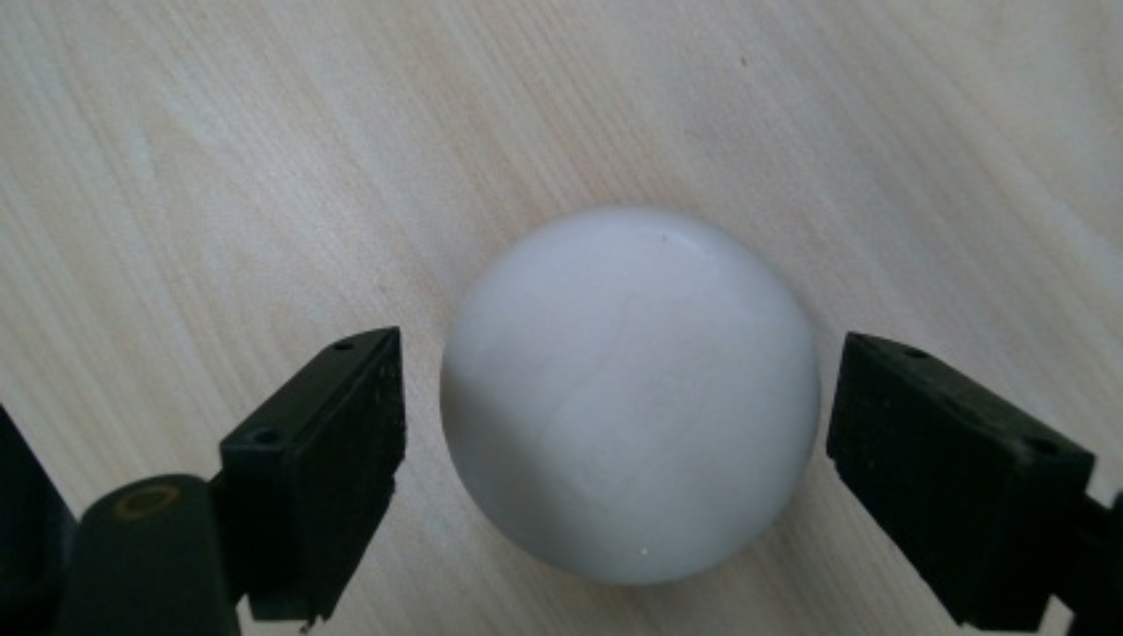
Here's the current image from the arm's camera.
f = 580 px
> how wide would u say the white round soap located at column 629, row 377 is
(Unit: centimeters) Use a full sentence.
The width across the white round soap located at column 629, row 377 works out to 6.3cm.
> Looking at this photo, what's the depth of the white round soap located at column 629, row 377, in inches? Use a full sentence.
The distance between the lens and the white round soap located at column 629, row 377 is 3.7in.
